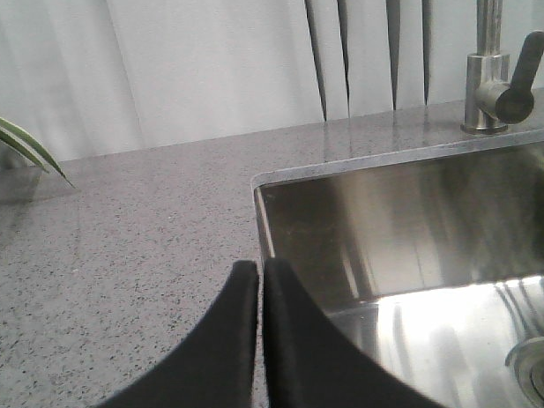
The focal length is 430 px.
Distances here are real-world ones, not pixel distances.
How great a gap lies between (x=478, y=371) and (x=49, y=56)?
0.65m

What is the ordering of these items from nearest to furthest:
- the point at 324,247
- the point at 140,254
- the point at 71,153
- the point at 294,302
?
the point at 294,302, the point at 140,254, the point at 324,247, the point at 71,153

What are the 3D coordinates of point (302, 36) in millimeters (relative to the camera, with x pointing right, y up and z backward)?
(43, 235, -602)

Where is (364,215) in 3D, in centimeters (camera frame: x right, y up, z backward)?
(10.8, -1.3, -51.1)

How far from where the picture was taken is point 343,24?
0.61 meters

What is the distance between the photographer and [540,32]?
0.43 m

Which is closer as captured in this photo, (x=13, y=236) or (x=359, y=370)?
(x=359, y=370)

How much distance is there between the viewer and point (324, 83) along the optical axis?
63.4cm

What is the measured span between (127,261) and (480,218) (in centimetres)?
41.5

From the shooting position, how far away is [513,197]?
525 mm

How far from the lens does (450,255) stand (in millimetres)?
561

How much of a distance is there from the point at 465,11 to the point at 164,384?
26.64 inches

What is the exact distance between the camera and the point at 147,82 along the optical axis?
60.7 cm

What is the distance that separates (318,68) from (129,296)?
442 millimetres

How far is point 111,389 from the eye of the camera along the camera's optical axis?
0.24 meters

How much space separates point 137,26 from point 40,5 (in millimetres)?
125

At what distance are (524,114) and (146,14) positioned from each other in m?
0.47

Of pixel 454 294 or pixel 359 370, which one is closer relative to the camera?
pixel 359 370

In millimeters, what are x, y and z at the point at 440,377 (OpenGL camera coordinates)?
(173, -179, -467)

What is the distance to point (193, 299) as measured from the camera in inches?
12.11

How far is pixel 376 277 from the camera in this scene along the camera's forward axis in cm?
55.8

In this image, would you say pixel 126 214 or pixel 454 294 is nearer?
pixel 126 214

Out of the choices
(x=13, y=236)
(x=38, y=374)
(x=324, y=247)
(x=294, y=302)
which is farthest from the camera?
(x=324, y=247)
